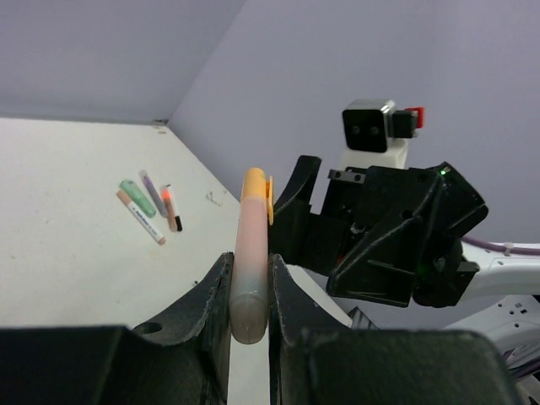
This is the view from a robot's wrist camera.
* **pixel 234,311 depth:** 11.3 cm
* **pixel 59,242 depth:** 43.1 cm
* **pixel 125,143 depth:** 69.8 cm
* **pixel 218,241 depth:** 66.8 cm
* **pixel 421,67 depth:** 70.3 cm
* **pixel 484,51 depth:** 65.7 cm
